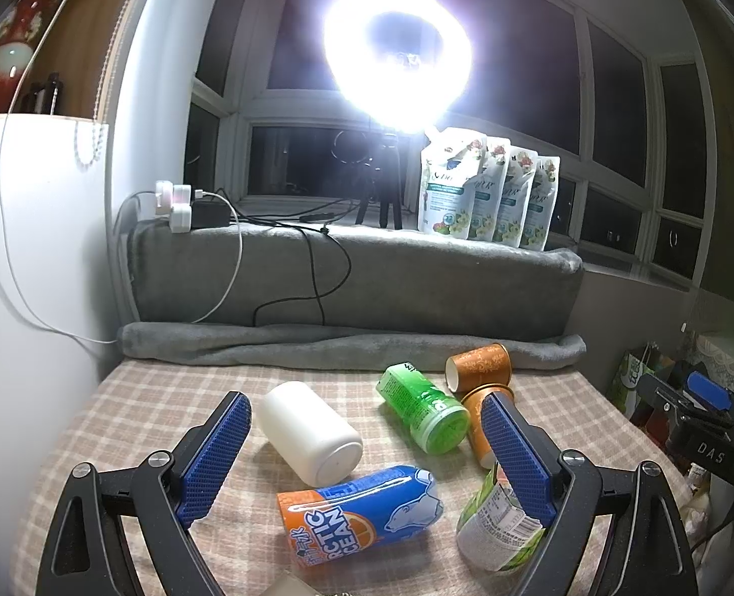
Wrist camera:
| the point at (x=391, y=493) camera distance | 7.8 in. |
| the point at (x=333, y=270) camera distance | 18.0 in. |
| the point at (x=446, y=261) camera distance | 18.7 in. |
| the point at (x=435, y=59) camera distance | 18.6 in. |
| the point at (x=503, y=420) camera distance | 3.5 in. |
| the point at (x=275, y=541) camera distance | 7.6 in. |
